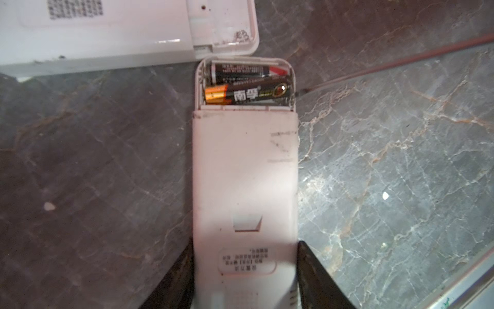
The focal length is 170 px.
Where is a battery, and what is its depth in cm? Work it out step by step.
Location: (273, 87)
Opposite edges: (205, 98), (291, 85)
Span in pixels = sqrt((291 - 205)^2 + (98 - 85)^2) = 87 px
Real span: about 4.4 cm
Depth = focal length * real span / span in pixels = 170 * 4.4 / 87 = 8.6 cm
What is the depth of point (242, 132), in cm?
8.5
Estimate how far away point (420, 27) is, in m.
0.121
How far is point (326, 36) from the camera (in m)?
0.111
